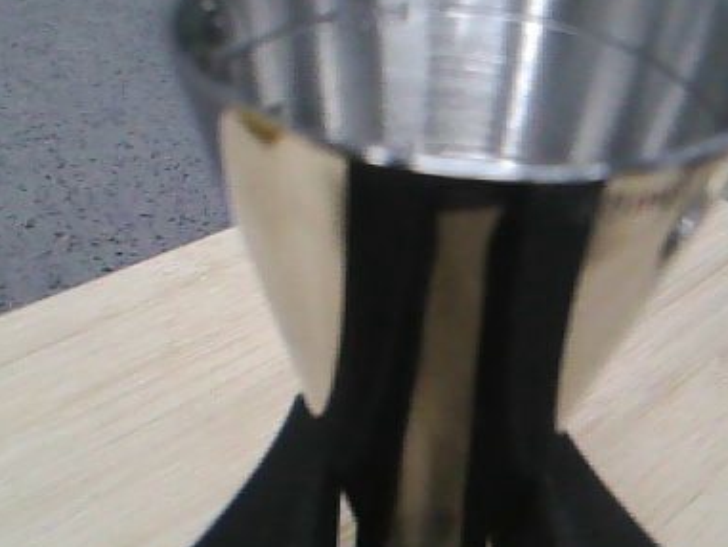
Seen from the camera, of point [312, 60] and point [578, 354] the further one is point [312, 60].
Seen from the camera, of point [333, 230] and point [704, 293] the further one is point [704, 293].
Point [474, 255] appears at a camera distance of 0.063 m.
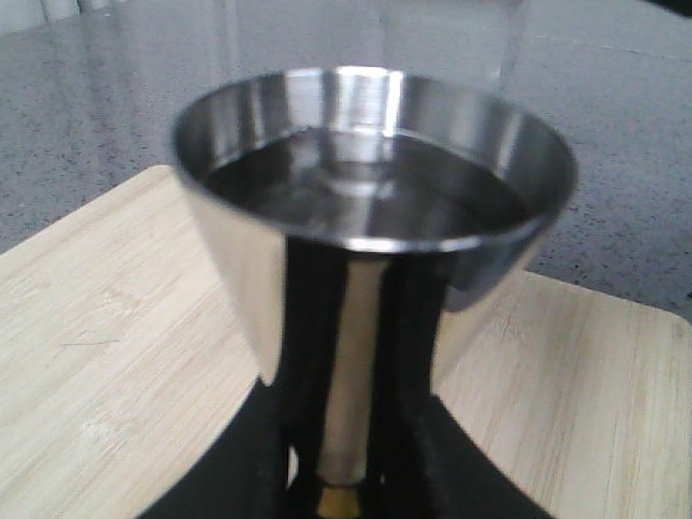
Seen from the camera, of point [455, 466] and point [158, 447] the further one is point [158, 447].
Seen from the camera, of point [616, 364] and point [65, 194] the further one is point [65, 194].
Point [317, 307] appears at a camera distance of 0.071 m.
